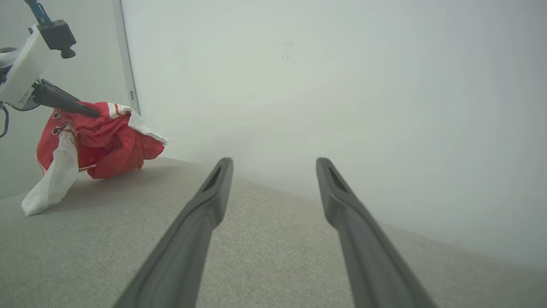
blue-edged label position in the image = not in frame
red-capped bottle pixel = not visible
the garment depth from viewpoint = 36.2 centimetres
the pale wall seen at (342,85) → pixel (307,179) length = 23.7 centimetres
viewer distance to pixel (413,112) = 37.8 centimetres
